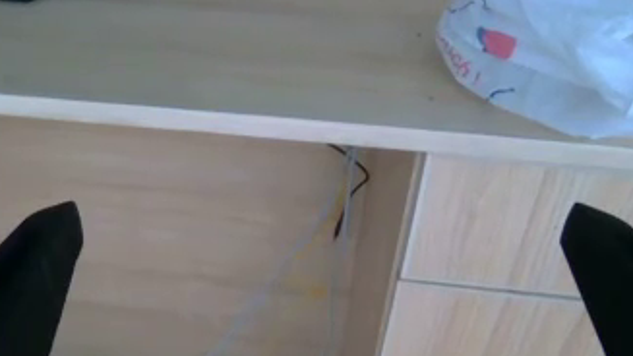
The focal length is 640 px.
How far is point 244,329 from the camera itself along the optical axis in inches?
48.97

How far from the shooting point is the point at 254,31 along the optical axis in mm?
607

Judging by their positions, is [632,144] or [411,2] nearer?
[632,144]

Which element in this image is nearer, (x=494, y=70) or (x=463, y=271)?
(x=494, y=70)

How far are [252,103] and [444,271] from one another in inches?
8.57

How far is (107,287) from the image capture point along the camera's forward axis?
120.7cm

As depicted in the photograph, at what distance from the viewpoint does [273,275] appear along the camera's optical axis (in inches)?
45.56

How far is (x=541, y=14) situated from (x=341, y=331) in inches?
34.46

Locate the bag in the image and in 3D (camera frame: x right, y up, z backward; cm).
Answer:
(612, 14), at (18.8, 10.3, -43.3)

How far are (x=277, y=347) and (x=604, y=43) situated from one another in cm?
97.6

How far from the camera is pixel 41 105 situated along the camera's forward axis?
0.47 m

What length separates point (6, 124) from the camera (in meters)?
1.02

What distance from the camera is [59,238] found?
0.12 m

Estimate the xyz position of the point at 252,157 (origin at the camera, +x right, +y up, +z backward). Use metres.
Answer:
(-0.106, 0.031, -1.020)

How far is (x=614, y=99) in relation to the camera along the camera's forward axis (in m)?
0.43

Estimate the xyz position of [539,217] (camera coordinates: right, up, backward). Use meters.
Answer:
(0.174, -0.032, -0.516)

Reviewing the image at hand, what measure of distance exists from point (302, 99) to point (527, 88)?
163mm

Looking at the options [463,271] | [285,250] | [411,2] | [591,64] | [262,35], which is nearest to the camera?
[591,64]
